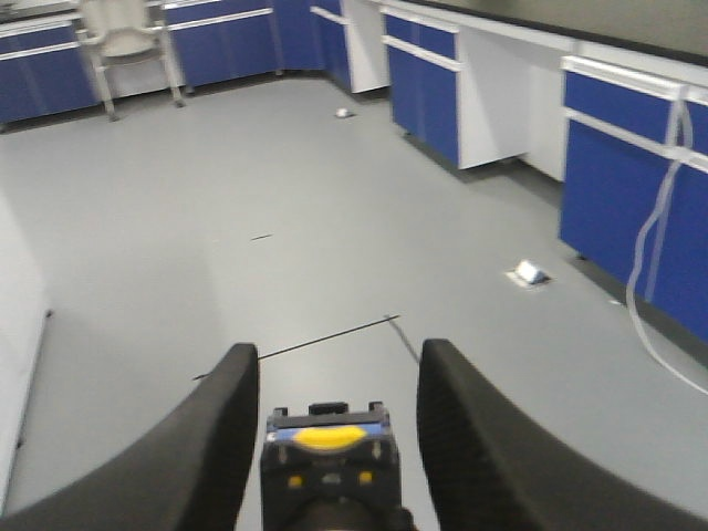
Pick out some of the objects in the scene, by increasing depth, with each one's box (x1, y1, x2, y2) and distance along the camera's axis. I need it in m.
1. blue and white cabinet: [560, 58, 708, 340], 1.381 m
2. blue and white cabinet: [382, 7, 528, 168], 2.237 m
3. blue and white cabinet: [311, 0, 389, 93], 3.444 m
4. beige metal chair: [79, 0, 185, 121], 3.830 m
5. blue and white cabinet: [0, 21, 97, 123], 3.964 m
6. blue and white cabinet: [164, 0, 280, 86], 4.225 m

